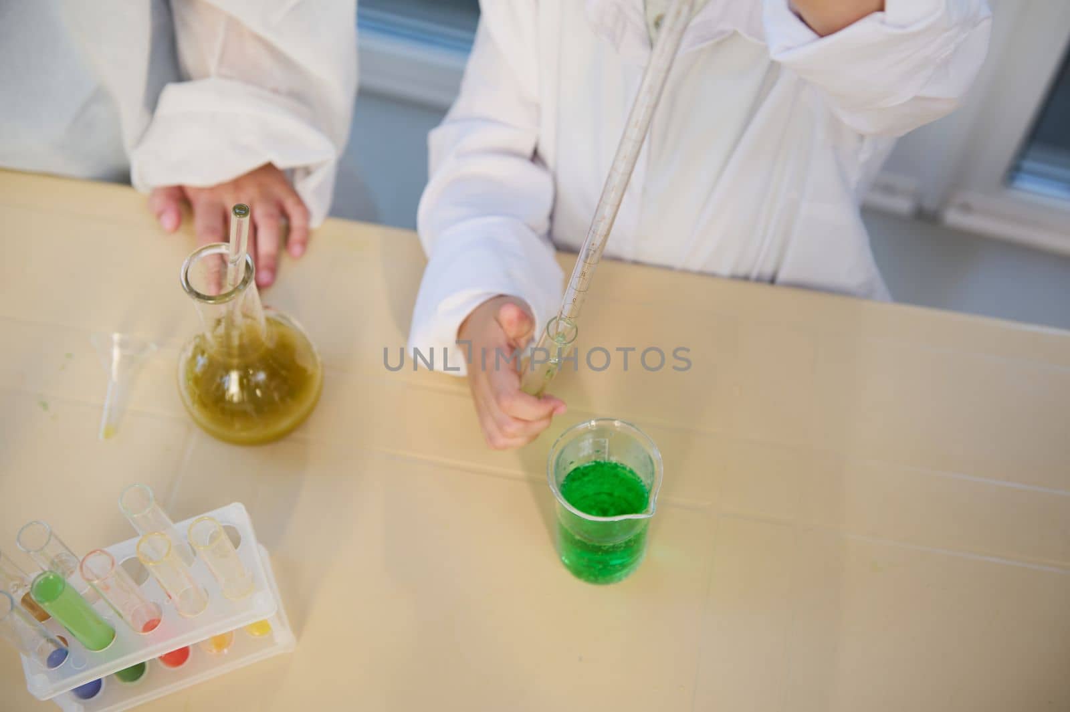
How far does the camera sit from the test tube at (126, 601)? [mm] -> ~522 millimeters
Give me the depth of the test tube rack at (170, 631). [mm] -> ~527 millimeters
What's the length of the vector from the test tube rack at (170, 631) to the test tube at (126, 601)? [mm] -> ~23 millimeters
